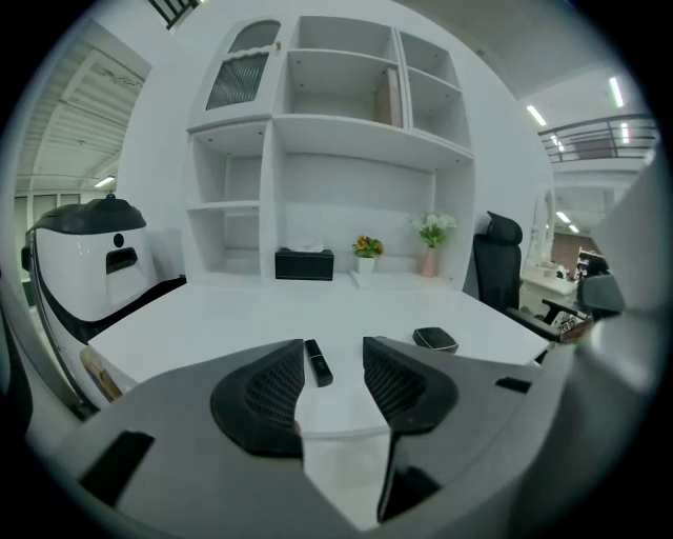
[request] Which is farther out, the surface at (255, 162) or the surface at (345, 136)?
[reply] surface at (255, 162)
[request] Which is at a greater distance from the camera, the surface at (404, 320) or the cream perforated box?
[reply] not in the image
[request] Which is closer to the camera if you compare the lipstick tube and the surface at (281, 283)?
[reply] lipstick tube
